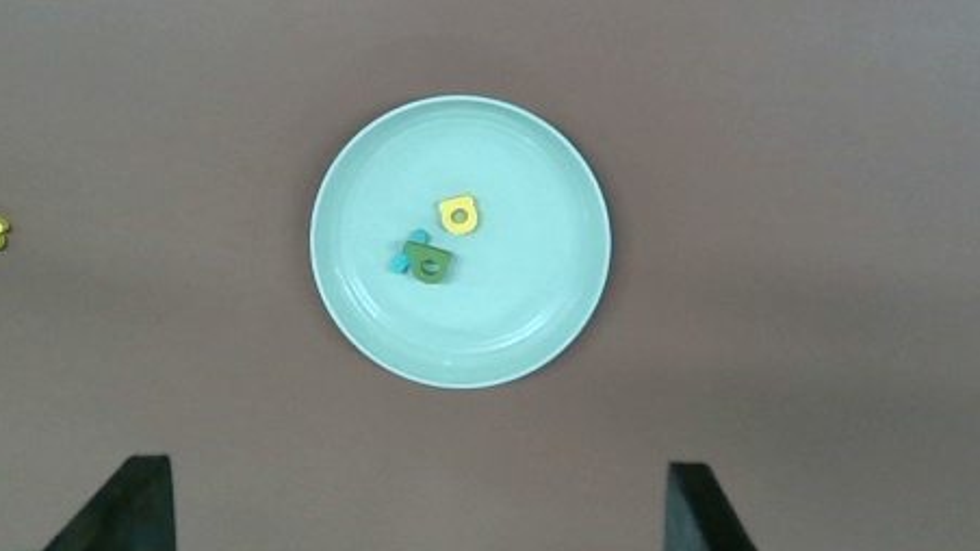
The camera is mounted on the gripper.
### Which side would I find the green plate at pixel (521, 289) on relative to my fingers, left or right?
Easy: right.

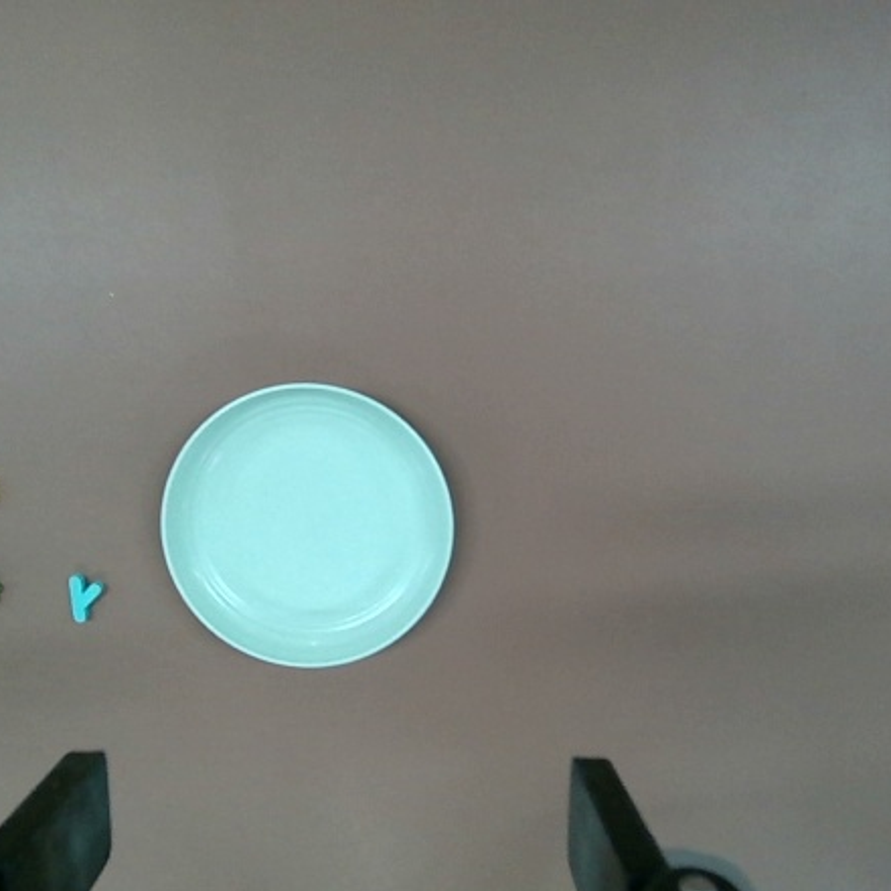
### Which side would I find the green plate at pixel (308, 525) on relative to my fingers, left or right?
Easy: left.

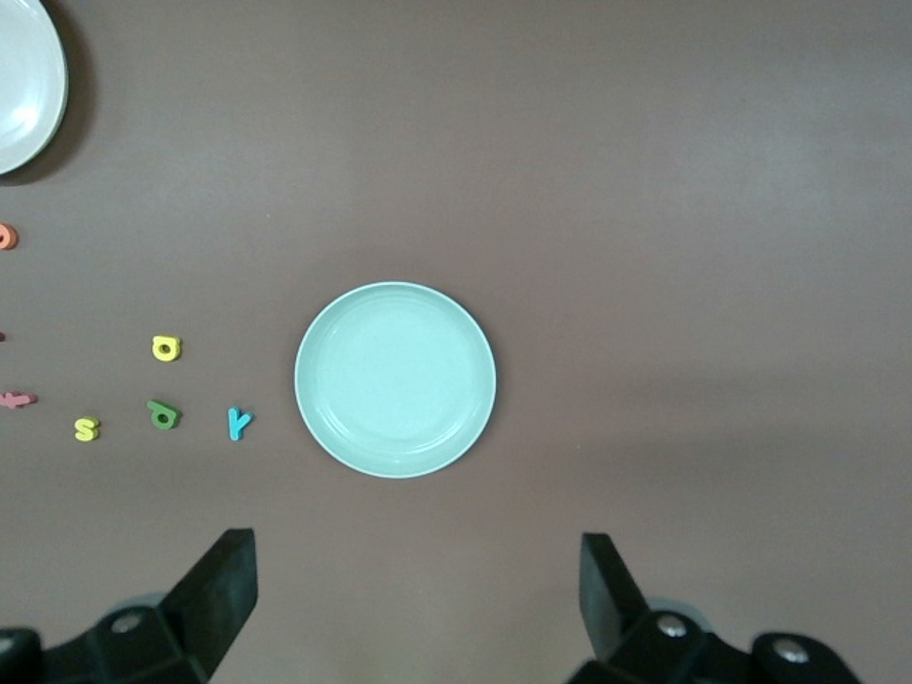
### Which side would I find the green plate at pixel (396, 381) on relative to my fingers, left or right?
Easy: left.

